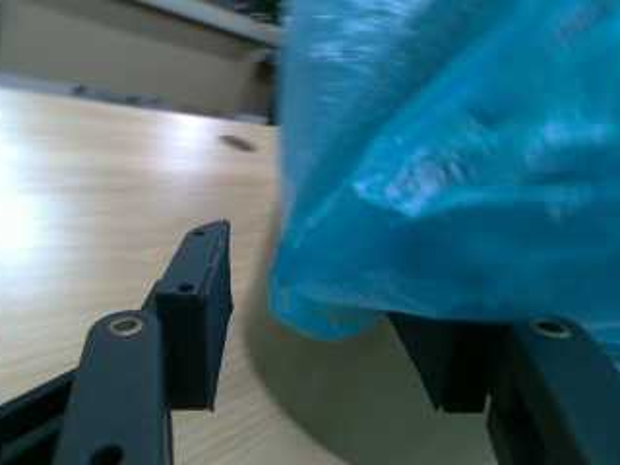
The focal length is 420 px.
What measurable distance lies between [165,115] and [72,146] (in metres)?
0.186

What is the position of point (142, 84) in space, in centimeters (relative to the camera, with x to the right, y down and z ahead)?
(-67.7, -59.8, 163.7)

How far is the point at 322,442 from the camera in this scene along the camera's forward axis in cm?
19.4

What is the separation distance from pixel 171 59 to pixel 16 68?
56.8 cm

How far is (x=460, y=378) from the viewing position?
0.080 m

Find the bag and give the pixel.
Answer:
[491,163]

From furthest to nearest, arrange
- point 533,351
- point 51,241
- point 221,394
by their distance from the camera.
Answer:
1. point 51,241
2. point 221,394
3. point 533,351

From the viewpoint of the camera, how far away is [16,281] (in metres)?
0.199

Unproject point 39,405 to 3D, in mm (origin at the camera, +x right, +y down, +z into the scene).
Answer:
(-40, 25, 58)

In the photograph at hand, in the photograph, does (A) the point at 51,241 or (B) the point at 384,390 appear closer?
(B) the point at 384,390

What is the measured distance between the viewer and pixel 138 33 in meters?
1.514

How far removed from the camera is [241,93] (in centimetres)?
201.0

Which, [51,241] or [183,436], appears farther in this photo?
[51,241]

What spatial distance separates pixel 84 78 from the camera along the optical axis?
1.468 metres

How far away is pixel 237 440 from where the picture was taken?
179mm

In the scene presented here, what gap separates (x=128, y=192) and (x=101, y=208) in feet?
0.123

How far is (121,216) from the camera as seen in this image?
0.286 metres

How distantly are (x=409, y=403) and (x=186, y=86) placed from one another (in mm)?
1854
